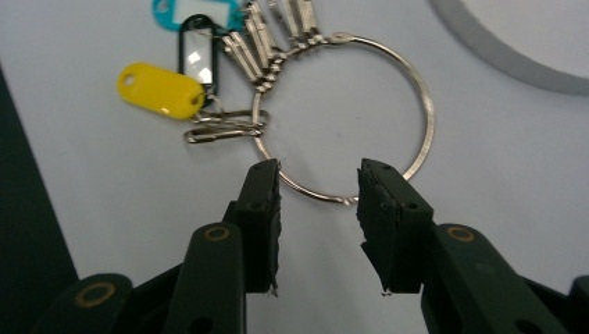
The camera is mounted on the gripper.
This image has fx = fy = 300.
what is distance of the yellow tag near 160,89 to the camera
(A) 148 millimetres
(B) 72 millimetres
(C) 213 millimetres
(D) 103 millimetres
(A) 148 millimetres
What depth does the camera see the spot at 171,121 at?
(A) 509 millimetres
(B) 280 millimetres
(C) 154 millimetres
(C) 154 millimetres
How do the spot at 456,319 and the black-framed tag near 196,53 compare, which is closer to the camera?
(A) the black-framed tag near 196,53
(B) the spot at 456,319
(B) the spot at 456,319
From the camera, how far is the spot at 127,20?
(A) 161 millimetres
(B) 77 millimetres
(A) 161 millimetres
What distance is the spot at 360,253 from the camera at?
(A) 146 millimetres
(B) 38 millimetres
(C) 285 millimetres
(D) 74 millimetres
(A) 146 millimetres
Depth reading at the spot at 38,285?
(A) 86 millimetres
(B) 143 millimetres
(B) 143 millimetres
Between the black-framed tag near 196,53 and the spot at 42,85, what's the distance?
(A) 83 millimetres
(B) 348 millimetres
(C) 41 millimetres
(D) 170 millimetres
(A) 83 millimetres
